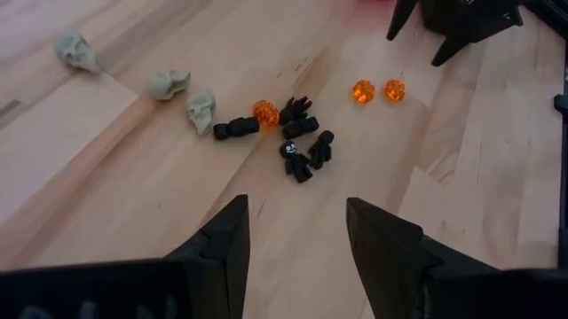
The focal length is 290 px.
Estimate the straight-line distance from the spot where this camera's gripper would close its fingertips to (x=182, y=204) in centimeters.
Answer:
12.4

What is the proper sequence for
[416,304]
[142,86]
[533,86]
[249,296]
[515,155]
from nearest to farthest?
1. [416,304]
2. [249,296]
3. [142,86]
4. [515,155]
5. [533,86]

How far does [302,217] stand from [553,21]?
0.59 meters

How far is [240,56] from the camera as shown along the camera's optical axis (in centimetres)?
26.1

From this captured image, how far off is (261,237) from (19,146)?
168 millimetres

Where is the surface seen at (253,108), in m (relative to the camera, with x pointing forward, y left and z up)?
(0.236, 0.027, 0.044)

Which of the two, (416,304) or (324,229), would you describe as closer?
(416,304)

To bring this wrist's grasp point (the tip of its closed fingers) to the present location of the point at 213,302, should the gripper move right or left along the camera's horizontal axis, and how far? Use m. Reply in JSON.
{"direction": "left", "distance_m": 0.025}

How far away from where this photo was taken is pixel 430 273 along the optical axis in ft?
0.20

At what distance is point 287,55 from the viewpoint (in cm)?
27.9

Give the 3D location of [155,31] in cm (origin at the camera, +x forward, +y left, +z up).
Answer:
(24.0, 11.0, 11.0)

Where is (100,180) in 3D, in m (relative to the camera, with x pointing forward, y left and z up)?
(0.189, 0.123, -0.012)

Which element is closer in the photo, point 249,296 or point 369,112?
point 249,296

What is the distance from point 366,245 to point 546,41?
0.60 metres

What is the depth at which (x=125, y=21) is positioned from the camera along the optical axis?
234mm

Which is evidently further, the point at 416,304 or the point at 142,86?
the point at 142,86

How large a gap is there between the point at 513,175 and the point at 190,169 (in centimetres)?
35.4

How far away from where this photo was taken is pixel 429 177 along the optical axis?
0.29m

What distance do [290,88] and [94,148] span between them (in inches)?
6.46

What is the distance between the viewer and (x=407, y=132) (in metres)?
0.30

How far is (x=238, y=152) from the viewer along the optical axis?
22.7cm

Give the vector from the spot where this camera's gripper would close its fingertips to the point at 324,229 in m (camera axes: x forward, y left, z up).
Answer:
(0.121, -0.020, -0.035)

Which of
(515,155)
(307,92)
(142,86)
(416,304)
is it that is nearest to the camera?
(416,304)

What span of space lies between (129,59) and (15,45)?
71mm

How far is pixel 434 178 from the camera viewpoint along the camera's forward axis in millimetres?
287

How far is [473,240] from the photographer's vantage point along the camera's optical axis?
27.7 cm

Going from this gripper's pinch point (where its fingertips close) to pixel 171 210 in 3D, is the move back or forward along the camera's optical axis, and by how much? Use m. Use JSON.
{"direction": "forward", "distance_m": 0.088}
